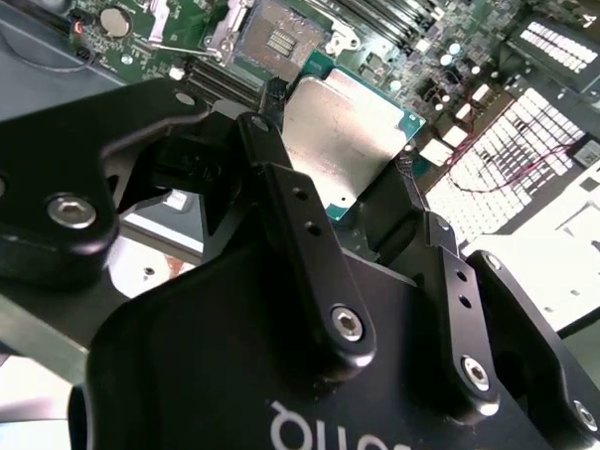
Operator: Which of these two is further from the camera: the cpu seen at (341, 134), the surface at (428, 250)?
Robot: cpu seen at (341, 134)
Operator: depth from camera for the surface at (510, 342)
Give it in mm. Digits only.
Robot: 109
Operator: Estimate depth: the surface at (590, 183). Give it in mm. Digits only.
Robot: 196
Operator: Is it the surface at (148, 53) or the surface at (593, 281) that's farther from the camera?
Robot: surface at (593, 281)
Operator: Using depth, how far is the cpu seen at (341, 134) from the surface at (148, 53), in mm? Digits only.
Robot: 232
Operator: At what distance from the camera does the surface at (108, 214) appear, in mm? Digits only.
Robot: 68
Operator: how far away is the surface at (420, 151) from the camera in this shot
Give it in mm. Digits only.
Robot: 329
